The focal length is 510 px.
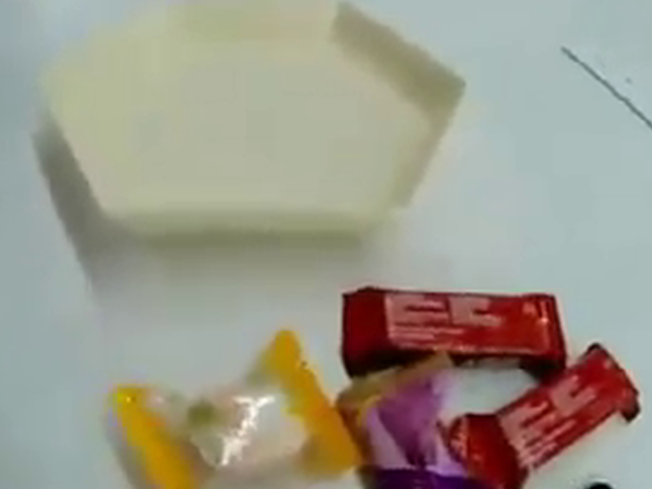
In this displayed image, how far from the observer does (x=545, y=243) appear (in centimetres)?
24.3

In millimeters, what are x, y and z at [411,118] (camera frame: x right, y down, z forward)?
(49, -71, 276)

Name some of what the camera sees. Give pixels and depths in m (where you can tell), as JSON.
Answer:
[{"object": "yellow-ended clear packet", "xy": [224, 435]}, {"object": "tray", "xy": [248, 111], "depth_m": 0.270}]

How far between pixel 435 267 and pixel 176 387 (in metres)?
0.12

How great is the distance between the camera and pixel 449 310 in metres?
0.19

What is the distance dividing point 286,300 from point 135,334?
6.1 centimetres

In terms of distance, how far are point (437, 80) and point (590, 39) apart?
0.30m

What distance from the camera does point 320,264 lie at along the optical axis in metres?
0.21

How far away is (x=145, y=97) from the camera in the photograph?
0.27m

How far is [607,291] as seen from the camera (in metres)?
0.23

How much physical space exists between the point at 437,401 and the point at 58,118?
21.0 cm

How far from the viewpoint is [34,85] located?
0.958 ft

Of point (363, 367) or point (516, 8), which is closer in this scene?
point (363, 367)

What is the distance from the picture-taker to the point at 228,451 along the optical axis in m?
0.14

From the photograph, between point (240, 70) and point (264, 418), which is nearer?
point (264, 418)

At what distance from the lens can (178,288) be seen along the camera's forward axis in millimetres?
200

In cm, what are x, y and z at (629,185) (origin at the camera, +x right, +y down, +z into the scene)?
(19.9, -4.6, 29.0)

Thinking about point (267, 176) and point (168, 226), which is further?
point (267, 176)
